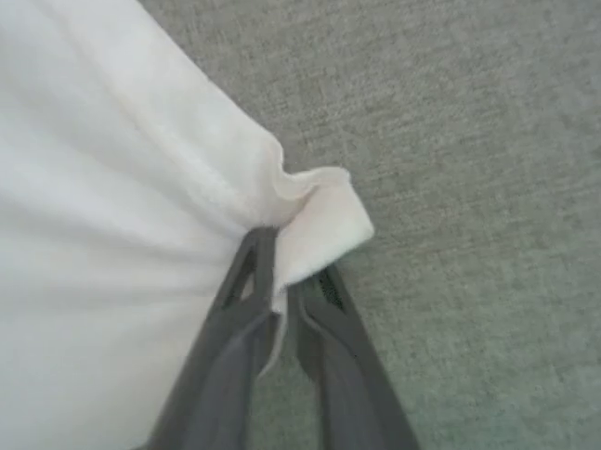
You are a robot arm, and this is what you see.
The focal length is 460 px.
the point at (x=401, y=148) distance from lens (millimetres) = 97
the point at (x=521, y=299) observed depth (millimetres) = 96
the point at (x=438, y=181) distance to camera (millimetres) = 97
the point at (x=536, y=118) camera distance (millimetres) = 95
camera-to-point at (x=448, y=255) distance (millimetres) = 97
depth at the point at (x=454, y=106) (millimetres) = 96
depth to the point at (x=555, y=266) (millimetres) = 95
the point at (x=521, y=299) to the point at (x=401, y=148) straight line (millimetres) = 39
